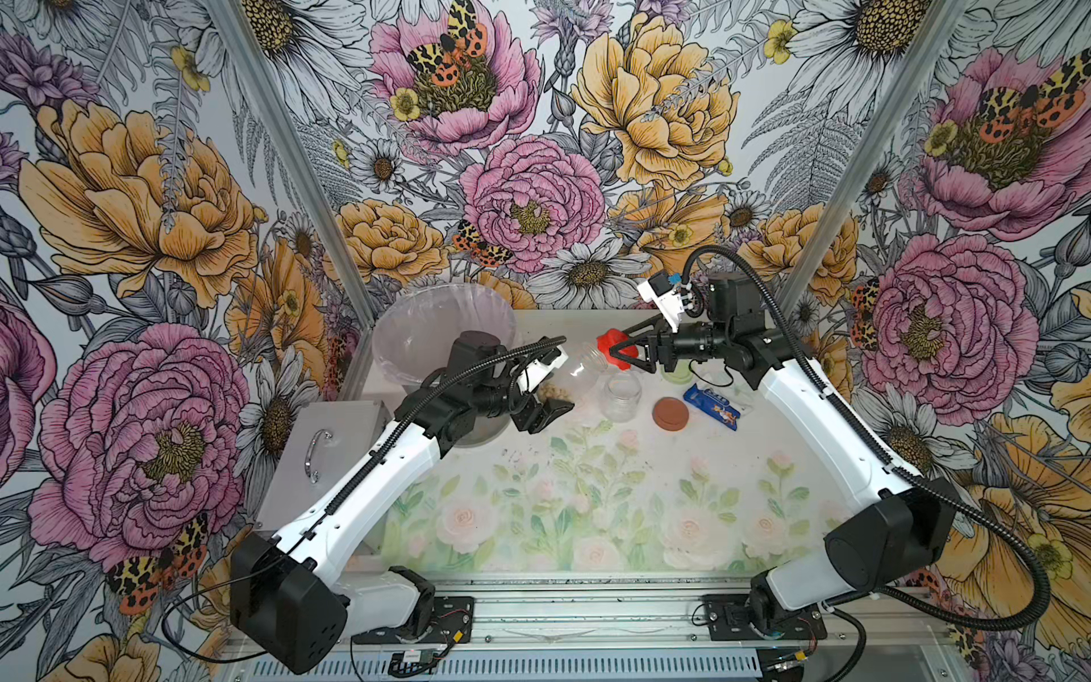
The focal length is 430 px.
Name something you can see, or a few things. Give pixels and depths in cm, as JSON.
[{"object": "silver aluminium case", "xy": [320, 436], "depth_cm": 77.7}]
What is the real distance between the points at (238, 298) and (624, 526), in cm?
83.0
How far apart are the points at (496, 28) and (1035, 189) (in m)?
0.866
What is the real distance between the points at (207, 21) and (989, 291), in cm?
131.6
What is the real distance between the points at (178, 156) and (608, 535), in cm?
95.1
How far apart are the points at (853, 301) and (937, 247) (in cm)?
22.4
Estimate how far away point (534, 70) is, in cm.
81.2
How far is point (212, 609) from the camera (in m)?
0.703
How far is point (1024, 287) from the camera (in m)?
0.624
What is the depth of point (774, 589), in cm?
64.5
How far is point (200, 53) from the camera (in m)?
0.682
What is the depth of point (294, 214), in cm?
92.8
